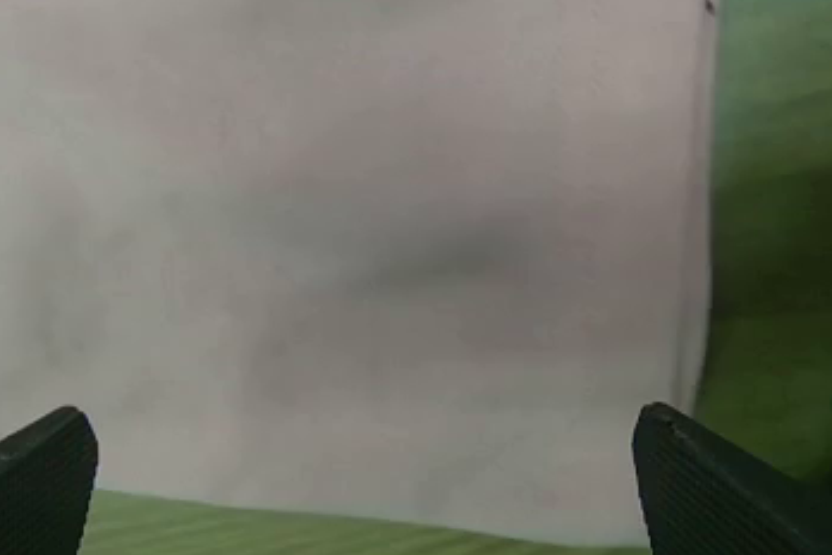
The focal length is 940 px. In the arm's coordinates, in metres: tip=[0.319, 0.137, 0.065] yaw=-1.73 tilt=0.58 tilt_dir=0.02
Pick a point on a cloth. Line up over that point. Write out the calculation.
Cloth: pixel (223, 89)
Spot straight below the gripper: (395, 326)
Error right in the image ≈ -0.033 m
Error up in the image ≈ 0.048 m
Image right, in the arm's axes = (cos(yaw), sin(yaw)) = (cos(-1.73), sin(-1.73)) = (-0.159, -0.987)
Image up, in the arm's axes = (-sin(yaw), cos(yaw)) = (0.987, -0.159)
Move = error right × image right + error up × image up = -0.033 × (-0.159, -0.987) + 0.048 × (0.987, -0.159) = (0.053, 0.025) m
Target = tip + move = (0.319, 0.137) + (0.053, 0.025) = (0.372, 0.162) m
Distance to move = √(0.053² + 0.025²) = 0.059 m
Lined up to begin with (within 0.02 m)? 0.059 ≥ 0.02, so no
